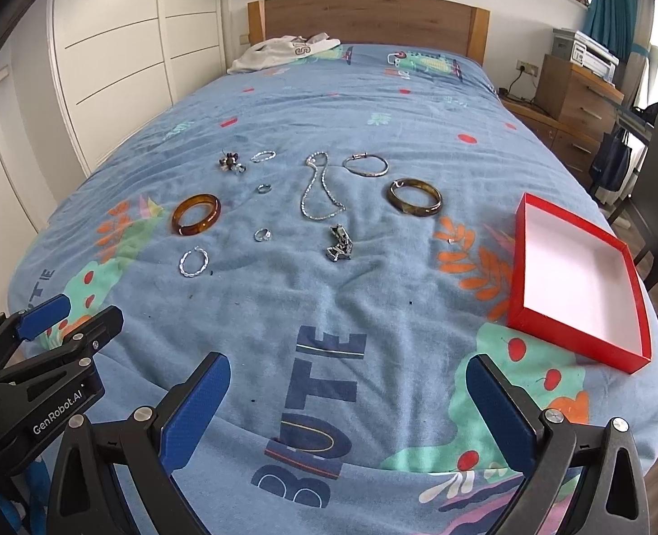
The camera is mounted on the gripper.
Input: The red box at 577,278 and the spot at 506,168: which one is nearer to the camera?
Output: the red box at 577,278
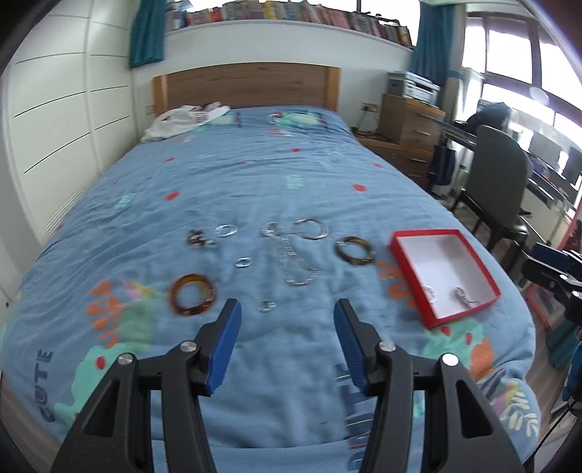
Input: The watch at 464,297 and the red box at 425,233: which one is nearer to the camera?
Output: the watch
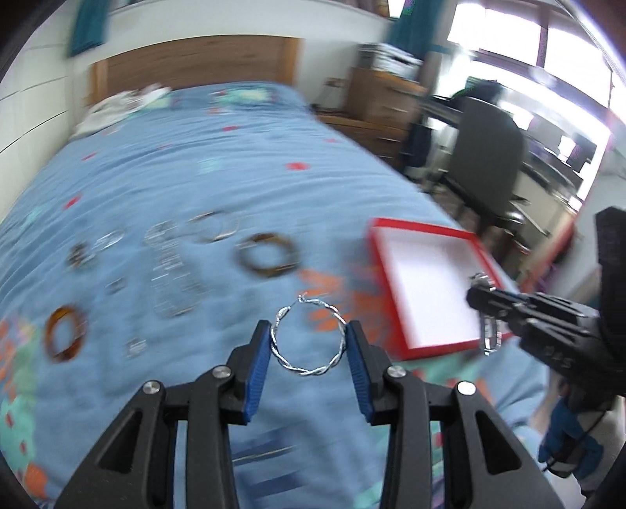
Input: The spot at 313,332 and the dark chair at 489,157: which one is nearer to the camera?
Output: the spot at 313,332
